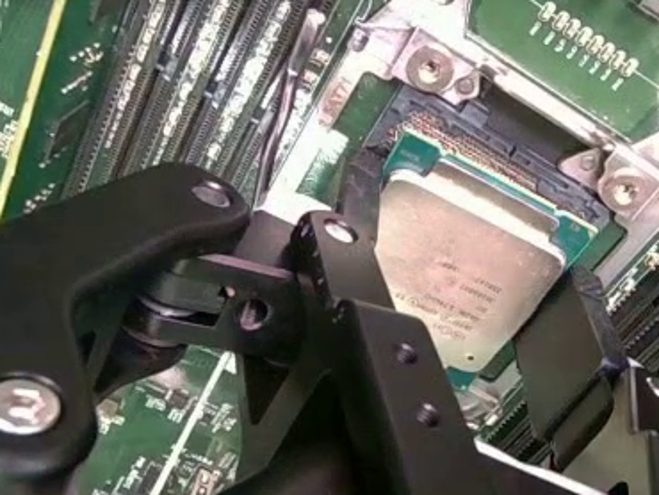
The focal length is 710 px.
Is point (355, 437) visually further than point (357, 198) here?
No

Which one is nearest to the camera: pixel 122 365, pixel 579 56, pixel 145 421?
pixel 122 365

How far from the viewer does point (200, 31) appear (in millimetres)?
140

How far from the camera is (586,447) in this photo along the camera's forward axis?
0.115m

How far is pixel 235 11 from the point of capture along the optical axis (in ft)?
0.450

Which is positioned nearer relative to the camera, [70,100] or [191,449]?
[70,100]

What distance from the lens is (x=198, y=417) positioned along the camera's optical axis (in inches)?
7.52

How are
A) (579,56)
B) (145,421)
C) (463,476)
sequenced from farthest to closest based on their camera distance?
(145,421) > (579,56) > (463,476)

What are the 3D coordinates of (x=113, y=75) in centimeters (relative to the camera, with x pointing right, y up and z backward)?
(-4.2, 3.4, -14.6)

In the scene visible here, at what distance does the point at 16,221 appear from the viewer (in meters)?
0.089

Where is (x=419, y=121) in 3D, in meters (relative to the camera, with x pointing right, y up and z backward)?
(0.018, 0.025, -0.140)

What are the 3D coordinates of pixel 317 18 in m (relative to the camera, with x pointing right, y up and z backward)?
(-0.002, 0.043, -0.135)

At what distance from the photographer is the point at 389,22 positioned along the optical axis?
0.436 feet

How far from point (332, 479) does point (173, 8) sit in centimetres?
9.9

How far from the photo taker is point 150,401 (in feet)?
0.646

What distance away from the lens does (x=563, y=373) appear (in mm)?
134

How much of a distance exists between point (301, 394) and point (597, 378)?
59 millimetres

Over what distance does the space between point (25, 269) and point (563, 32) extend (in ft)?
0.327

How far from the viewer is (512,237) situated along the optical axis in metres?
0.141

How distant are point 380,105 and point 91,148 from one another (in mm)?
62

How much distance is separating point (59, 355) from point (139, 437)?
0.142 meters

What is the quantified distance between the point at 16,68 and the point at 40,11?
0.54 inches

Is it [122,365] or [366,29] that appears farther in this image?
[366,29]
